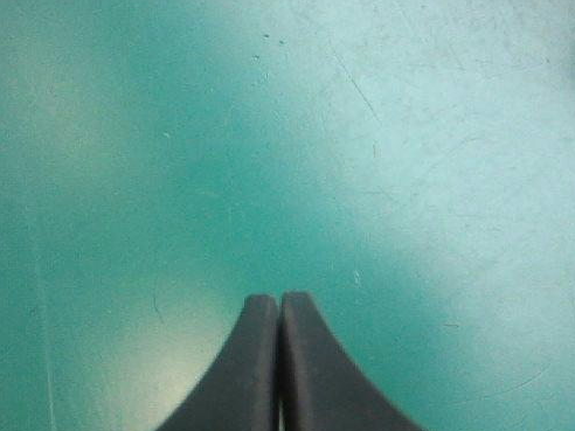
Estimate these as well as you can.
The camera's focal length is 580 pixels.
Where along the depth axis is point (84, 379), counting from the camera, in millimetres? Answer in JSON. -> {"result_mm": 334}
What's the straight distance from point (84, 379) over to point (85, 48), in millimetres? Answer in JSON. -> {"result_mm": 197}
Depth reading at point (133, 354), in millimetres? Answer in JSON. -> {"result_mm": 330}
